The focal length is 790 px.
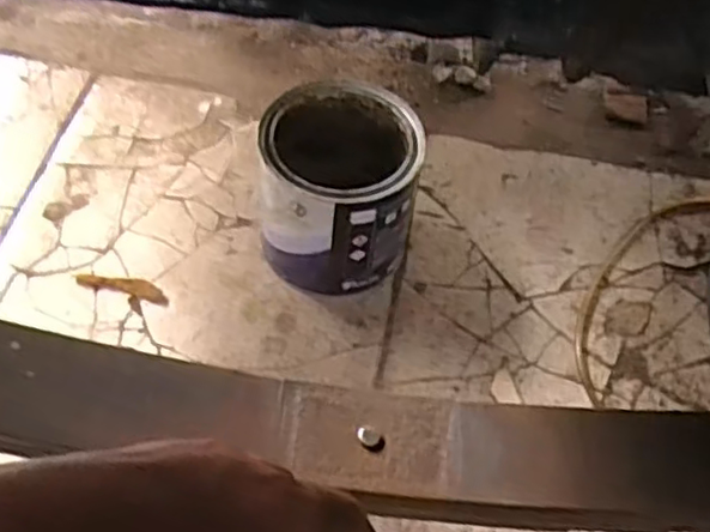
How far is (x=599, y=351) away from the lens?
76.5cm

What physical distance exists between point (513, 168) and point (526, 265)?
12.5cm

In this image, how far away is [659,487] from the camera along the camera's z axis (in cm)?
44.5

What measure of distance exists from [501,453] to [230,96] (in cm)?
57.4

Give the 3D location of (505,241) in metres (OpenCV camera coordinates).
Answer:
(0.157, -0.025, 0.819)

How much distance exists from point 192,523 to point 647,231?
2.360 ft

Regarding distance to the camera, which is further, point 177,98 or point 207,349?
point 177,98

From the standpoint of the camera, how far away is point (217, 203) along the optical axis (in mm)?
815

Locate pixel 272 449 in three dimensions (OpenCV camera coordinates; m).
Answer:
(-0.045, 0.100, 0.433)

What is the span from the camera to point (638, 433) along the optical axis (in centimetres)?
45.1

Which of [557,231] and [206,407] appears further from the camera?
[557,231]

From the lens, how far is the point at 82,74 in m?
0.878

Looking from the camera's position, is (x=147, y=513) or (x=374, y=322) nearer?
(x=147, y=513)

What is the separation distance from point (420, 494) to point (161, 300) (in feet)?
1.290

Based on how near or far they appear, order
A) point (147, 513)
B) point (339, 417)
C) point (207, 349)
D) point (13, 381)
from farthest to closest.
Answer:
point (207, 349), point (339, 417), point (13, 381), point (147, 513)

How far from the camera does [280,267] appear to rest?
2.519ft

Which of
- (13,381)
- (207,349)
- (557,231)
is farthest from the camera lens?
(557,231)

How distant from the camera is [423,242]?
809 mm

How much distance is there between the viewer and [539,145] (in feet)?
2.895

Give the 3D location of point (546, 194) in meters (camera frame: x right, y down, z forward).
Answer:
(0.208, -0.077, 0.853)

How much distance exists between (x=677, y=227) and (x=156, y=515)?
75.4cm

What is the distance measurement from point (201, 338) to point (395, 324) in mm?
184

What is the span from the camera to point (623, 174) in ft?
2.862
